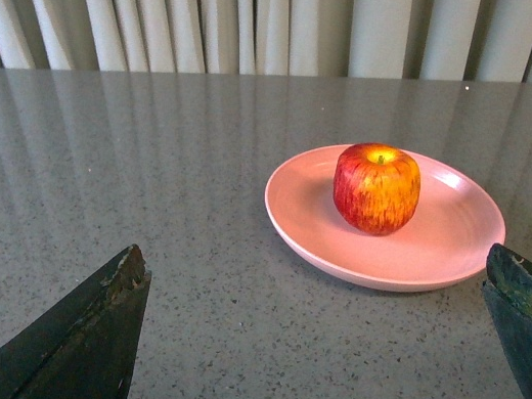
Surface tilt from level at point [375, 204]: 86°
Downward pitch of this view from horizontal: 34°
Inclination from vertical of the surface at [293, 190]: 55°
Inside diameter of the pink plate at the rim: 7.3 inches
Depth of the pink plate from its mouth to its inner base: 0.9 inches
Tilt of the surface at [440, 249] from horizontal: 8°
